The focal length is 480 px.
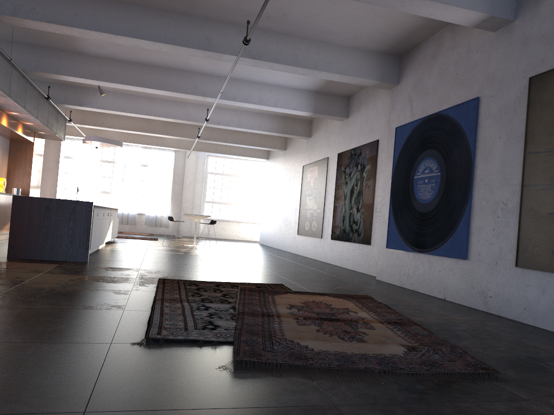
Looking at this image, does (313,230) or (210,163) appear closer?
(313,230)

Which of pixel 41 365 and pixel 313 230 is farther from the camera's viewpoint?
pixel 313 230

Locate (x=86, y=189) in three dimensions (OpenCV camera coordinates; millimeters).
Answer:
(-8872, -1182, 20182)

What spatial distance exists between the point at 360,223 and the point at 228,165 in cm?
1315

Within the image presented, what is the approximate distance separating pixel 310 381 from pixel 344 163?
29.5ft

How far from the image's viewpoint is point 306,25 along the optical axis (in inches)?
293

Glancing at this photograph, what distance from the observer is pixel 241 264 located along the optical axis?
941 centimetres

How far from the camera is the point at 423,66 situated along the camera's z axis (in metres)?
7.63

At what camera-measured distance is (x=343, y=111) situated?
11.2 m

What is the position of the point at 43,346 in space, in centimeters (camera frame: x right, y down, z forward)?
(-151, 76, 284)

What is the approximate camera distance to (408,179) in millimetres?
7793

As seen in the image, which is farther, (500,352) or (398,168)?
(398,168)

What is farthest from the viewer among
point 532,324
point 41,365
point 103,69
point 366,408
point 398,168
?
point 103,69

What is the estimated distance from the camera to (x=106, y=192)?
20.6 m

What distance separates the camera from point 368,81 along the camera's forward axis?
27.6ft

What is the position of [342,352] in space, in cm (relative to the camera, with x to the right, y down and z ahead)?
(30, 89, 316)

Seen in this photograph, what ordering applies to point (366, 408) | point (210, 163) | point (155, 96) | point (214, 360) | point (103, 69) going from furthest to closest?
point (210, 163) → point (155, 96) → point (103, 69) → point (214, 360) → point (366, 408)

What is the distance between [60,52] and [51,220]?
4071mm

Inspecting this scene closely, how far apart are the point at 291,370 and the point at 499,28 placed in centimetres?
515

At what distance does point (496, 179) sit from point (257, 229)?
56.7ft

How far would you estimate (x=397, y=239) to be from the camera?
26.1 ft

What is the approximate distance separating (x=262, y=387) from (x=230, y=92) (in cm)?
894

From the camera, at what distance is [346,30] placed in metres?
7.52
